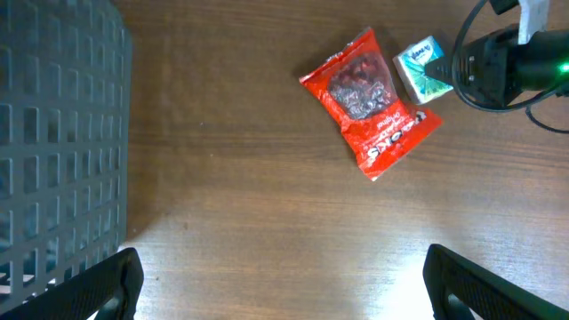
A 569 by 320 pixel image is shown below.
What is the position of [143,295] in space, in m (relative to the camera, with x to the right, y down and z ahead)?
(-0.209, 0.197, 0.419)

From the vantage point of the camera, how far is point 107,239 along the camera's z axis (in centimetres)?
35.5

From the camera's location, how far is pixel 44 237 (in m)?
0.240

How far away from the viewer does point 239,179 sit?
40.8cm

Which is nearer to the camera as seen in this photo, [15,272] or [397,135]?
[15,272]

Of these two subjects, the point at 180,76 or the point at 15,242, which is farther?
the point at 180,76

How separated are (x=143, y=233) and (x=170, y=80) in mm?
220

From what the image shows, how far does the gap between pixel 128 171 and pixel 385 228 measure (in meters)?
0.375

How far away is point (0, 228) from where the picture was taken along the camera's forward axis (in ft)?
0.649

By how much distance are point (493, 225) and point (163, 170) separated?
0.482 m

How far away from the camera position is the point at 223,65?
396 mm

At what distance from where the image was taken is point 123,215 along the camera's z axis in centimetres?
39.9

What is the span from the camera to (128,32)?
0.380 meters

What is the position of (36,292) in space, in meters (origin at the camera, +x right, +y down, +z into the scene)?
(-0.203, 0.108, 0.233)

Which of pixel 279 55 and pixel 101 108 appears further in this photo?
pixel 279 55

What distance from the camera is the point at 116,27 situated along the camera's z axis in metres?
0.343

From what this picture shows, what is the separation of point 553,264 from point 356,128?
0.359 metres
